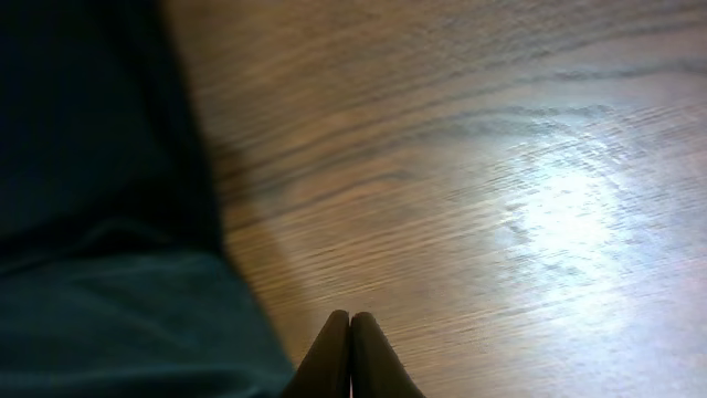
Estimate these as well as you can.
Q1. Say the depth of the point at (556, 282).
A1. Roughly 13.7 cm.

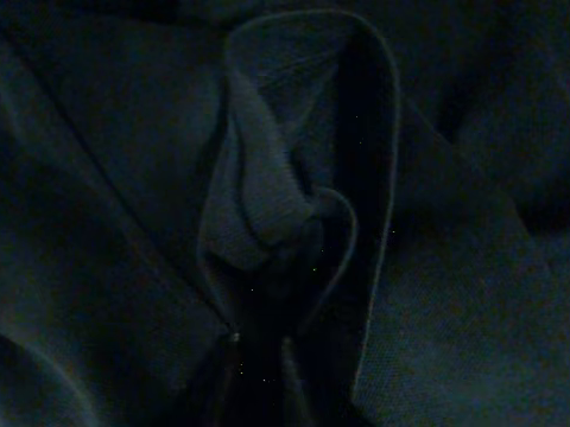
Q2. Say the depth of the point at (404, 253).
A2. Roughly 10.1 cm.

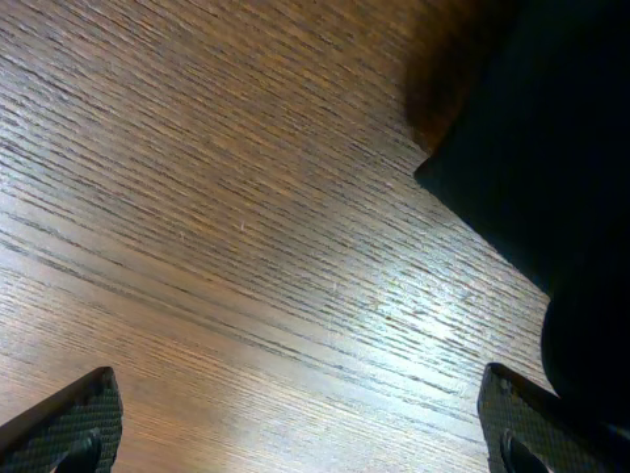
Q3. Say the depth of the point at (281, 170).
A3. Roughly 9.9 cm.

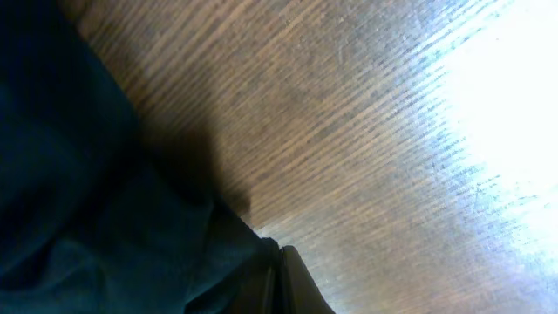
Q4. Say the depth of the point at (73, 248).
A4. Roughly 10.6 cm.

